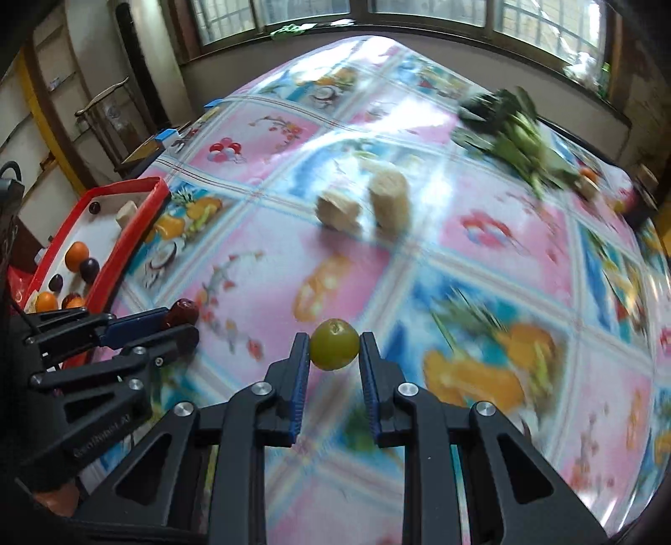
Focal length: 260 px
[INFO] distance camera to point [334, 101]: 0.29 meters.
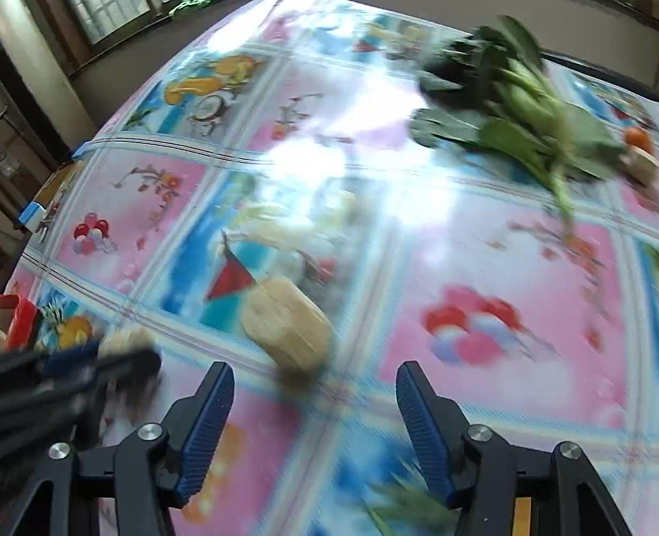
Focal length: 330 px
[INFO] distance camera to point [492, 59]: 0.20 meters.
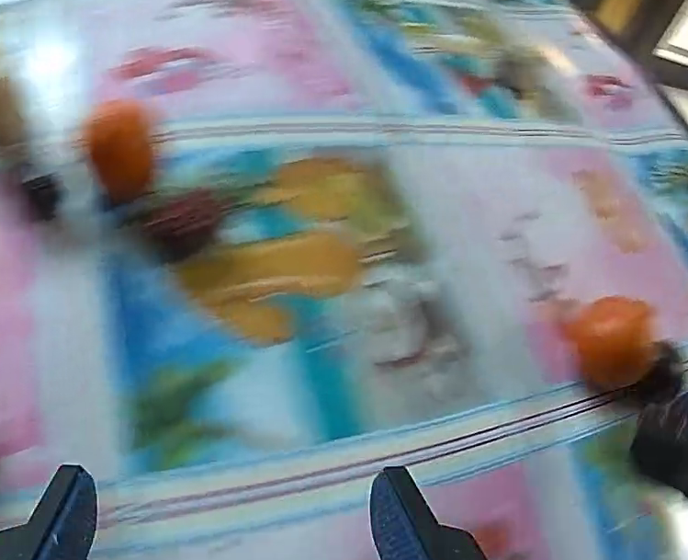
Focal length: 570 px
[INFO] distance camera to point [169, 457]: 0.15 meters.
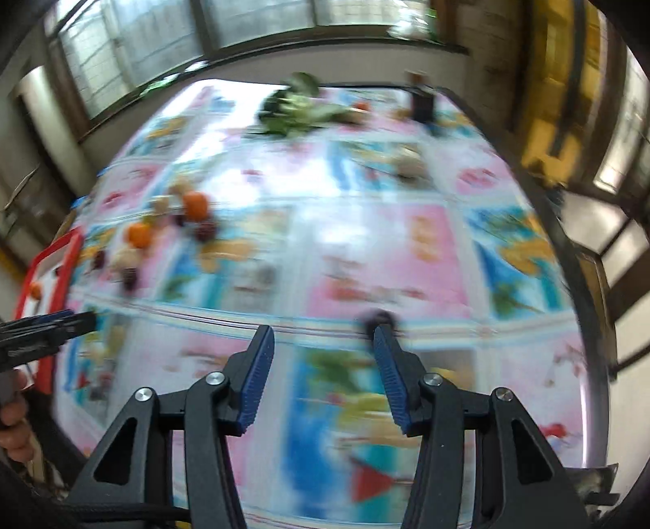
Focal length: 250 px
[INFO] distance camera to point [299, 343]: 0.17 meters.
